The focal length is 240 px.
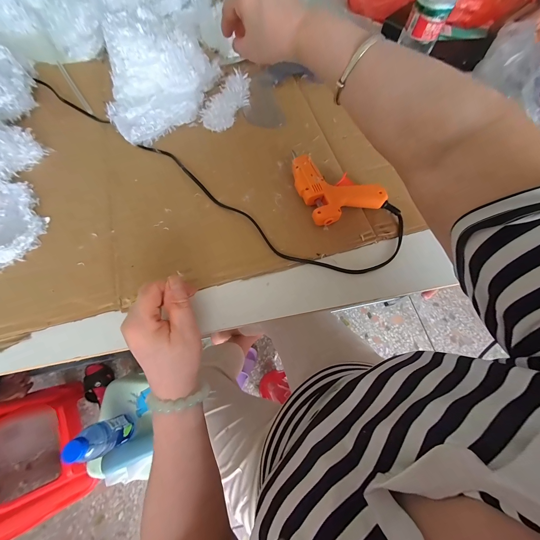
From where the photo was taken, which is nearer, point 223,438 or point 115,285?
point 115,285

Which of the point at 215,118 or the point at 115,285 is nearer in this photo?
the point at 115,285

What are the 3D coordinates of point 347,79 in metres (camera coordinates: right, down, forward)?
(0.076, -0.186, 0.231)

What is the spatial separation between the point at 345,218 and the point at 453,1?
0.422 meters

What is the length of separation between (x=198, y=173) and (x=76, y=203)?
17.4cm

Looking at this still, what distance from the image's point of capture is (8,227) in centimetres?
31.0

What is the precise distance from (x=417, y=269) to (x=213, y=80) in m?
0.479

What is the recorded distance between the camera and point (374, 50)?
0.211 m

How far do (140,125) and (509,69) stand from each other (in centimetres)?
61.6

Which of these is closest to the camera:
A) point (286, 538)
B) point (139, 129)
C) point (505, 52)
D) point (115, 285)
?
point (286, 538)

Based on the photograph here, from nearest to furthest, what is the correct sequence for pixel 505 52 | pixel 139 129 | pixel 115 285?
1. pixel 115 285
2. pixel 139 129
3. pixel 505 52

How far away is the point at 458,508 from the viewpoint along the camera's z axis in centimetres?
15.3

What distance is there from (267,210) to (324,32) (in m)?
0.189

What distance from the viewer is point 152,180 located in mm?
352

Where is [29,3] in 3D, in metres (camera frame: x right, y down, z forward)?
(-0.518, -0.574, 0.511)

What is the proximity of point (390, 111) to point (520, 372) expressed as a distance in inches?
8.69

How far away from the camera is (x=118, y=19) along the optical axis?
1.144 feet

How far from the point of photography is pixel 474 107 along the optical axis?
0.584ft

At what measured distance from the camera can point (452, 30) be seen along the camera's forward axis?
0.548 metres

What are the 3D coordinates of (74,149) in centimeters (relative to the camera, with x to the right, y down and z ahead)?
(-30.8, -19.0, 37.5)

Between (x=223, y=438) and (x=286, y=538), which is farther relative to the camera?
(x=223, y=438)

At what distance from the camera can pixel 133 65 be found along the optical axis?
377 millimetres

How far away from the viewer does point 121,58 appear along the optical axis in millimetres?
367
